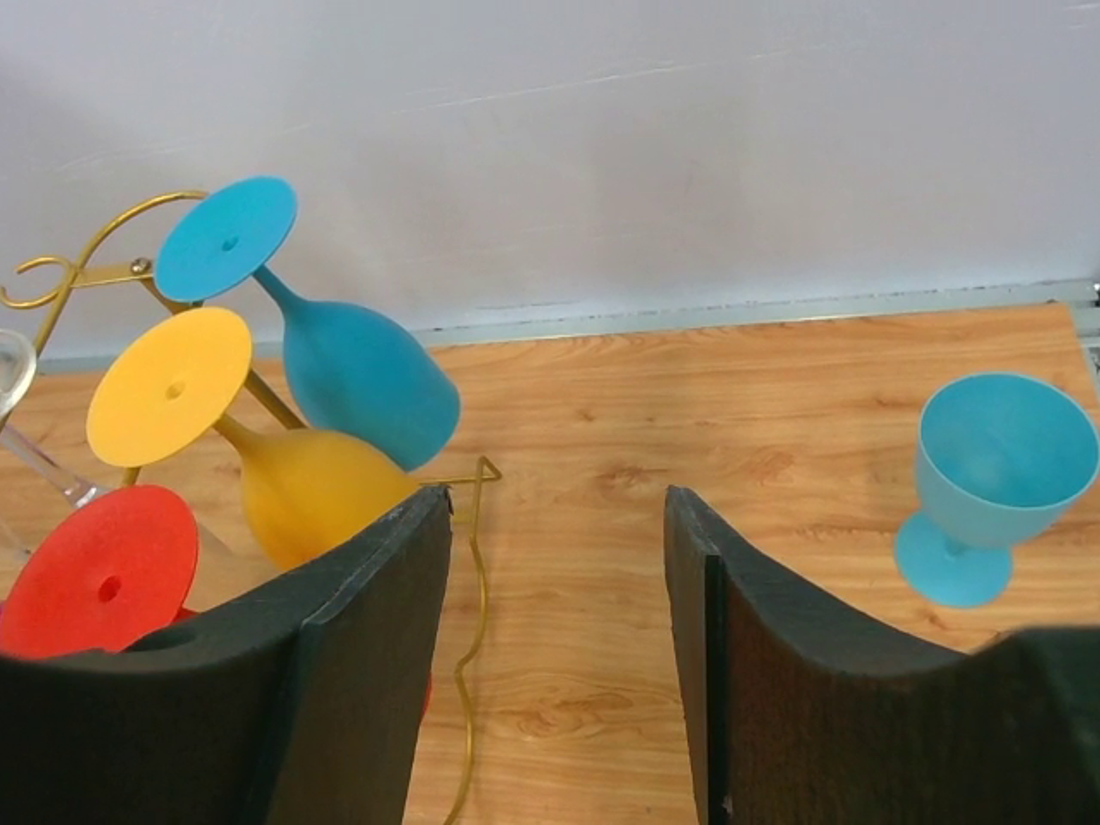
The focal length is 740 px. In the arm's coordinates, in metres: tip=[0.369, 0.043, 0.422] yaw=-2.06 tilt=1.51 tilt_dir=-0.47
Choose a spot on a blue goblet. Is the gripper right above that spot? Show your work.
Blue goblet: pixel (1008, 454)
Going straight down, the gripper lands at: (711, 809)
Gap right in the picture ~ 0.197 m
Gap up in the picture ~ 0.162 m
Picture right, in the arm's axes = (cos(yaw), sin(yaw)) = (cos(-2.06), sin(-2.06)) = (-0.470, -0.883)
Picture up, in the arm's axes = (-sin(yaw), cos(yaw)) = (0.883, -0.470)
Move = gap right * picture right + gap up * picture up = 0.197 * (-0.470, -0.883) + 0.162 * (0.883, -0.470) = (0.050, -0.250) m
Target = tip + move = (0.369, 0.043) + (0.050, -0.250) = (0.419, -0.207) m
Length of the move = sqrt(0.050**2 + (-0.250)**2) = 0.255 m
Lined up (within 0.02 m)? 0.255 >= 0.02, so no
